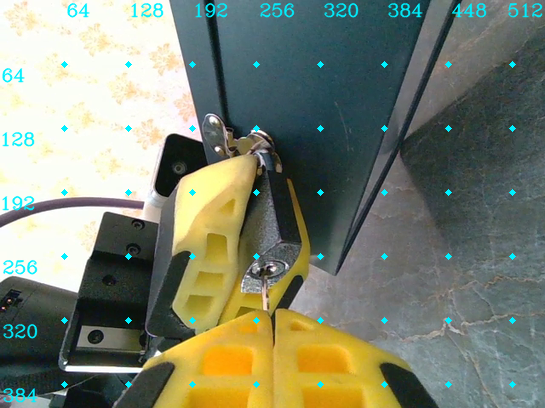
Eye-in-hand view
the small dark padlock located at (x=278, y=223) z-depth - 0.09 metres
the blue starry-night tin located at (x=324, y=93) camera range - 0.10 metres
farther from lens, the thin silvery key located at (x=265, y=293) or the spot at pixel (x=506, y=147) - the spot at pixel (x=506, y=147)
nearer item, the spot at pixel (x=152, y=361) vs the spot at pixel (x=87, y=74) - the spot at pixel (x=152, y=361)
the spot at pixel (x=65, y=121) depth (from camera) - 0.60 metres
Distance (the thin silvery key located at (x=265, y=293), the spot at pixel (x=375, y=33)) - 0.08 metres
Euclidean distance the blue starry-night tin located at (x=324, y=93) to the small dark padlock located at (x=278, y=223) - 0.04 metres
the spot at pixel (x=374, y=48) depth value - 0.08 metres
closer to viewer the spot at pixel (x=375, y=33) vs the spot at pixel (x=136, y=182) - the spot at pixel (x=375, y=33)
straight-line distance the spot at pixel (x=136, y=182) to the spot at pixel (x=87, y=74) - 0.21 metres
